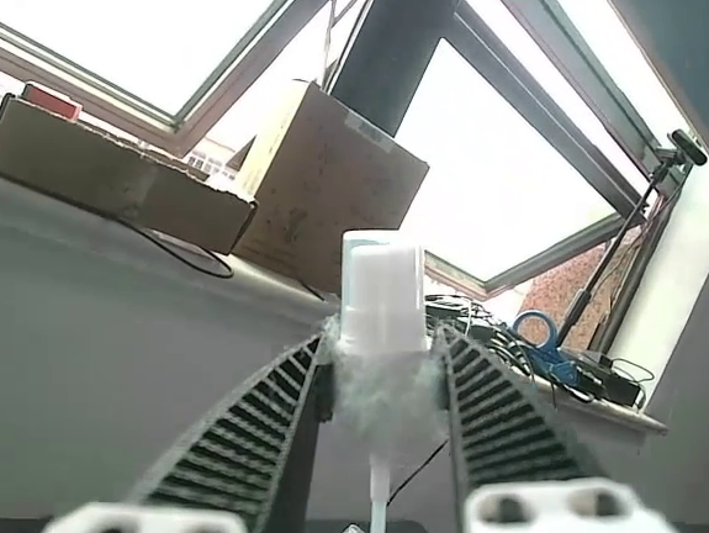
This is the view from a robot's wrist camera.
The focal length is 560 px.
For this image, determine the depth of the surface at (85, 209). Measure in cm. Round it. Approximately 43 centimeters.
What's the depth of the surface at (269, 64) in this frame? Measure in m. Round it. Approximately 0.95 meters.
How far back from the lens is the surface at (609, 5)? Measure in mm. Approximately 899 millimeters.
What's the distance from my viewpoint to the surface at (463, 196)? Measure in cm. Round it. Approximately 133 centimeters.
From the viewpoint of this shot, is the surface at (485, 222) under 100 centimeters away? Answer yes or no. No.
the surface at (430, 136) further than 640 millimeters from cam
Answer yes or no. Yes.
